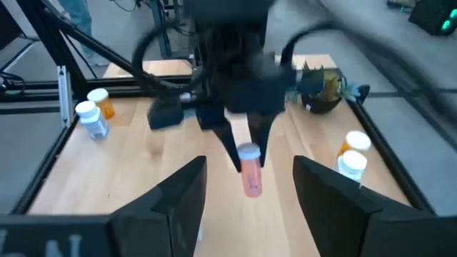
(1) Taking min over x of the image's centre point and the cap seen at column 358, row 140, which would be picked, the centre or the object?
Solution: the centre
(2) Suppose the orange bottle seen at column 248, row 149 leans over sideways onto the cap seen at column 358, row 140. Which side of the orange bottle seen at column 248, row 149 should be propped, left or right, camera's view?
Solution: right
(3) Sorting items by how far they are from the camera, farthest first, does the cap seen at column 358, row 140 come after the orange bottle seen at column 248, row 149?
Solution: no
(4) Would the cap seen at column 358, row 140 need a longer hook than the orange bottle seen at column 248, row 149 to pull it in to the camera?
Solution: yes
